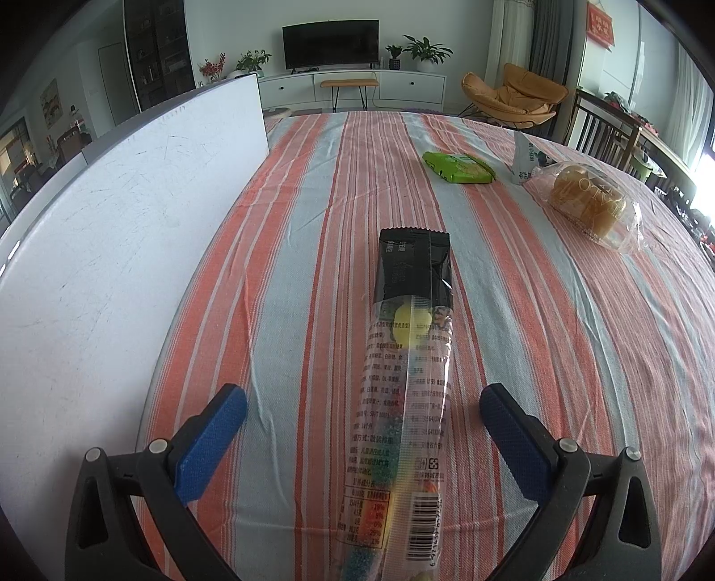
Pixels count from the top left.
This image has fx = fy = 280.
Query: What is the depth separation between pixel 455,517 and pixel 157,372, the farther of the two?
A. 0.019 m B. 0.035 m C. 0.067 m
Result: B.
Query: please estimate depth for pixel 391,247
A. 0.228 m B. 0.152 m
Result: B.
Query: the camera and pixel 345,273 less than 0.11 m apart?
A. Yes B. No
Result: B.
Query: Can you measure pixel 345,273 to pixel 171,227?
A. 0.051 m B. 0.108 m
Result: B.
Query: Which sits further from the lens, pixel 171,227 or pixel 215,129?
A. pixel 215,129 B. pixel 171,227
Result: A.
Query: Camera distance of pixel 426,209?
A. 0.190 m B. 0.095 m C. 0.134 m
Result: A.
